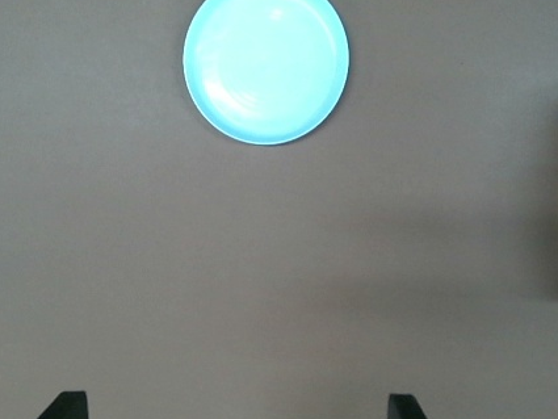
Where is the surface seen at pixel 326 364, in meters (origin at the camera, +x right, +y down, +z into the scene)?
(0.059, 0.196, 0.635)

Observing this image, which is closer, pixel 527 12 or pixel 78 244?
pixel 527 12

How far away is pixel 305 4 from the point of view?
571 millimetres

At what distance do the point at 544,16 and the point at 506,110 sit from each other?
0.356 ft

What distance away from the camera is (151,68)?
1.961 ft

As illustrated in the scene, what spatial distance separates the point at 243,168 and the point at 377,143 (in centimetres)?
16.0

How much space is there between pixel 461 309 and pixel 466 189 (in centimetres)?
14.6

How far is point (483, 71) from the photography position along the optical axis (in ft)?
1.920

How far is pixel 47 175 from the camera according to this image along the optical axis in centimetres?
61.7

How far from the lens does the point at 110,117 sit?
1.989 ft

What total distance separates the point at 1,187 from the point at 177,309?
0.869 ft

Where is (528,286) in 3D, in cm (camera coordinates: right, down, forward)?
(30.1, 9.4, 61.4)

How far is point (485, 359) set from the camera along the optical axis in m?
0.627

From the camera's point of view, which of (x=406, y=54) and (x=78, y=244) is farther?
(x=78, y=244)

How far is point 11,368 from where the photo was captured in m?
0.652

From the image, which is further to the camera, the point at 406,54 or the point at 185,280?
the point at 185,280

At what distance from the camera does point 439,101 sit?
23.26 inches

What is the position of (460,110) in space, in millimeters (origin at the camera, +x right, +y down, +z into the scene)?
(208, -113, 591)

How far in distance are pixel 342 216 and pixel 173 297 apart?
9.11 inches

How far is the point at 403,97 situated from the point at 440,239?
0.173 meters

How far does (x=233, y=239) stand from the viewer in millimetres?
619
